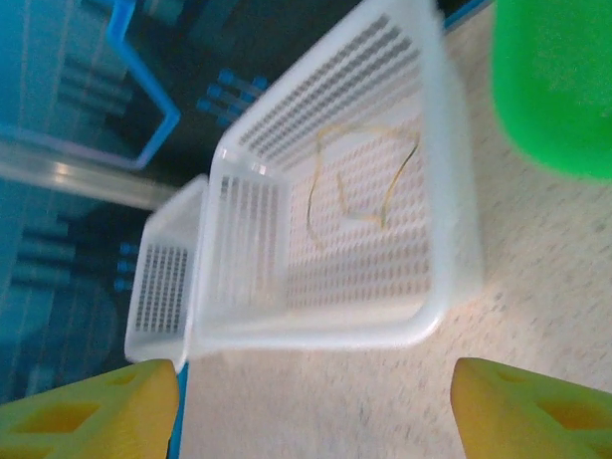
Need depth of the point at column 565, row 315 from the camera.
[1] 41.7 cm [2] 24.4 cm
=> [2] 24.4 cm
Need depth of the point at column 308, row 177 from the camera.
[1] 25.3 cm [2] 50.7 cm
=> [2] 50.7 cm
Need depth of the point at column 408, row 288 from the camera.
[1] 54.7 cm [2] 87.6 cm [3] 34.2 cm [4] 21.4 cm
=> [3] 34.2 cm
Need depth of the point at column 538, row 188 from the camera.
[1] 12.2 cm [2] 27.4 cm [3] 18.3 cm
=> [2] 27.4 cm
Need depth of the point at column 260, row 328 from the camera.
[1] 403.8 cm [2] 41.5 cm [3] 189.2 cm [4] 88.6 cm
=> [2] 41.5 cm
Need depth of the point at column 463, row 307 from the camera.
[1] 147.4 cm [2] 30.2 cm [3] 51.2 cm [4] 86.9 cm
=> [2] 30.2 cm
